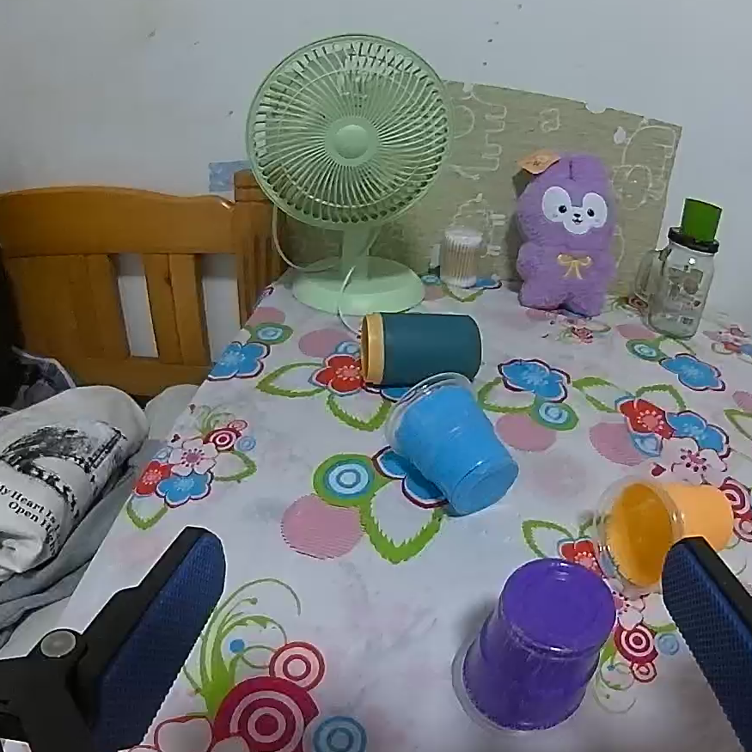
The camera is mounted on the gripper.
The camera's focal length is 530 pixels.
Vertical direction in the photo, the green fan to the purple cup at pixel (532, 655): down.
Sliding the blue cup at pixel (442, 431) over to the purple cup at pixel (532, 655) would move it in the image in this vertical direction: down.
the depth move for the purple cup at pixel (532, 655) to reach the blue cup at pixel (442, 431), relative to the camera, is farther
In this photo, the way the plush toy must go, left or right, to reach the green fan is left.
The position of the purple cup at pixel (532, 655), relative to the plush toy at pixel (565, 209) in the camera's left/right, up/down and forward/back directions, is 129 millimetres left, 343 millimetres down and 462 millimetres back.
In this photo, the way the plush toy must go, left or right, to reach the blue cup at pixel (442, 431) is left.
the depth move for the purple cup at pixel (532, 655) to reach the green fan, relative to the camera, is farther
